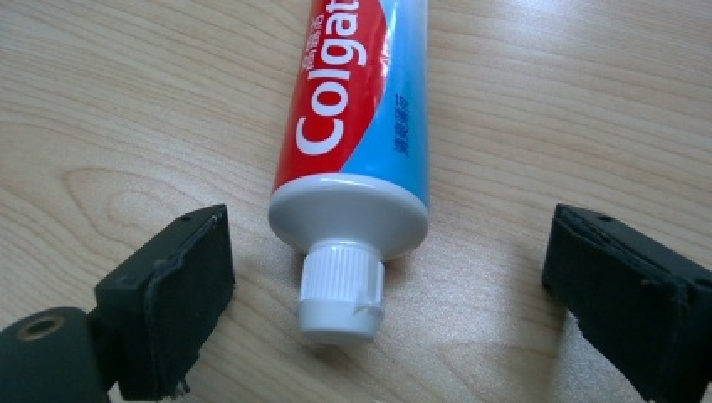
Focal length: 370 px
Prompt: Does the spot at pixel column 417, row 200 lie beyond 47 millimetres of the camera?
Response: yep

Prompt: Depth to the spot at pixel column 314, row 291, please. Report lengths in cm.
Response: about 7.3 centimetres

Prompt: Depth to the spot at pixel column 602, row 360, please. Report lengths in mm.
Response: about 92 millimetres

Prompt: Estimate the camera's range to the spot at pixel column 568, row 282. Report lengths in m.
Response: about 0.079 metres

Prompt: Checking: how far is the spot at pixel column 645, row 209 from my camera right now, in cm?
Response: about 11.1 centimetres

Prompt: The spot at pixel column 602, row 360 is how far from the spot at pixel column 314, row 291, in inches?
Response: about 3.0 inches

